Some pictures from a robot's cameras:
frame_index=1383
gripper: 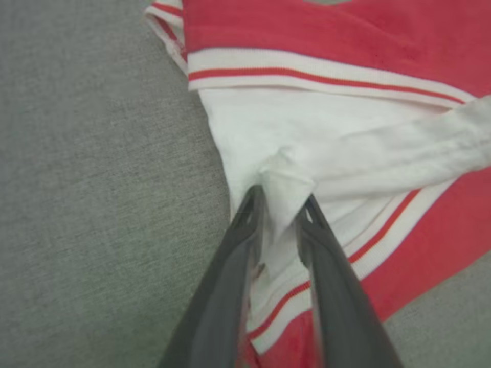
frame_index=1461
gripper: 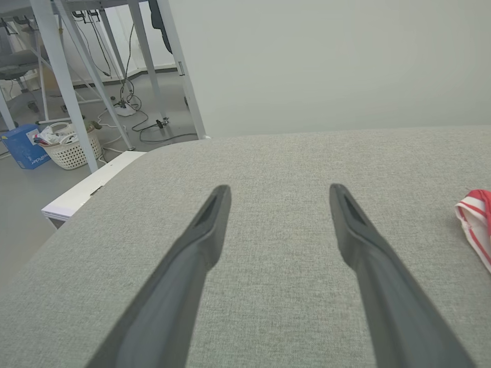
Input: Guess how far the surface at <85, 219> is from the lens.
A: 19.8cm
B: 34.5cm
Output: B: 34.5cm
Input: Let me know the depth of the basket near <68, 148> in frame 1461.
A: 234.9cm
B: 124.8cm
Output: B: 124.8cm
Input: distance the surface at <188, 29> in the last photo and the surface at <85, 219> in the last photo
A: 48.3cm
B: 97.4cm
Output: A: 48.3cm
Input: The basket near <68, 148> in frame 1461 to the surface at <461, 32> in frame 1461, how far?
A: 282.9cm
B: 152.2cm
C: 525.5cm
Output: B: 152.2cm
